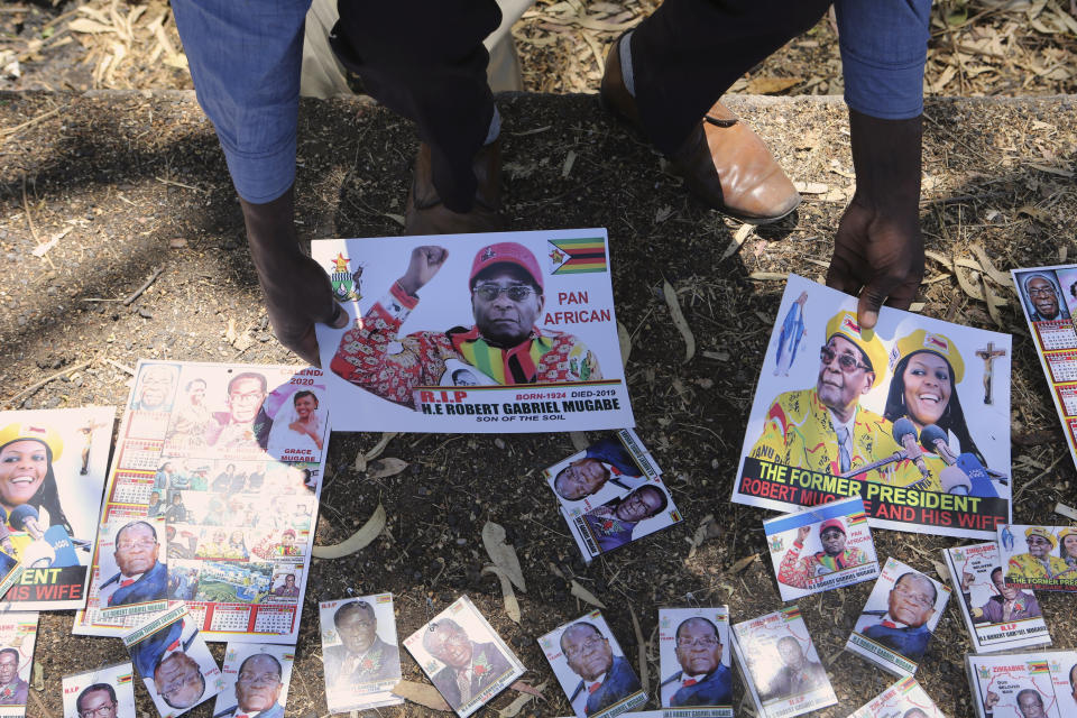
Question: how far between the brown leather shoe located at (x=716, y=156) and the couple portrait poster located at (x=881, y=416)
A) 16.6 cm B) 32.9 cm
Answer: B

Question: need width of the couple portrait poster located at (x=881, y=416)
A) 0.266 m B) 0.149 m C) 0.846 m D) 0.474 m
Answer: A

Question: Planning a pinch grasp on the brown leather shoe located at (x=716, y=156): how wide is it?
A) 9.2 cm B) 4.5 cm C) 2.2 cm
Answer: A

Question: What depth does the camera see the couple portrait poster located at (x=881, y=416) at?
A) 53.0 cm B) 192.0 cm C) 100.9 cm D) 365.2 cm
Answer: C

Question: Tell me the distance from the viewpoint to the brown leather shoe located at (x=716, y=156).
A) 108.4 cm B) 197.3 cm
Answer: A

